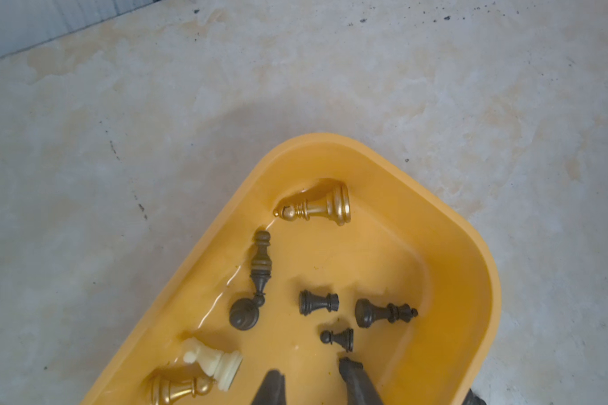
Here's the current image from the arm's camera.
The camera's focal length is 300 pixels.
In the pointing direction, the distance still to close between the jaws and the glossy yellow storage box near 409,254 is 5.1 inches.
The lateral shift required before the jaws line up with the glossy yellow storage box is 3.2 inches right.
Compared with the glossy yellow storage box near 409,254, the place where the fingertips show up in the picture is lower.
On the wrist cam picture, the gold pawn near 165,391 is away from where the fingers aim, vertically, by 3.9 inches down.
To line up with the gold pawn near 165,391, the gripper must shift left.
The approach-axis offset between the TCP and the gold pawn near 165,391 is 2.3 inches.
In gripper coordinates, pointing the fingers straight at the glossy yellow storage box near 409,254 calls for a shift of 3.2 inches right and 1.9 inches down.
